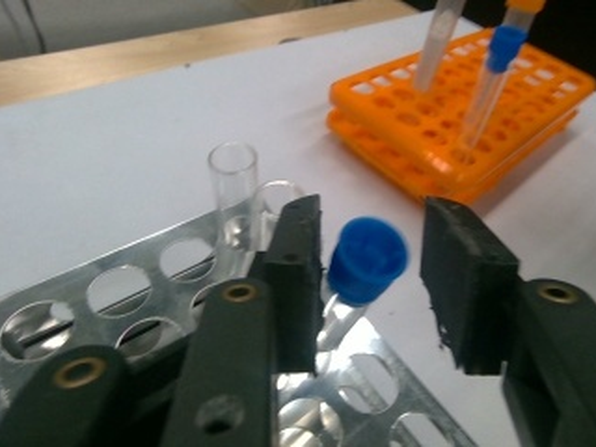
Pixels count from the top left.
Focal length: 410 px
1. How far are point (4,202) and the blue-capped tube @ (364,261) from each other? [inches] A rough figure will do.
10 in
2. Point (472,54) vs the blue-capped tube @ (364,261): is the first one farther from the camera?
yes
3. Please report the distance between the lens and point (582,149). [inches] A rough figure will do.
14 in
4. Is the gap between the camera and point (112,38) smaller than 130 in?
yes
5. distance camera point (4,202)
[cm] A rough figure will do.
25 cm
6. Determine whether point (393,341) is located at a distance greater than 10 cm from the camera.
yes
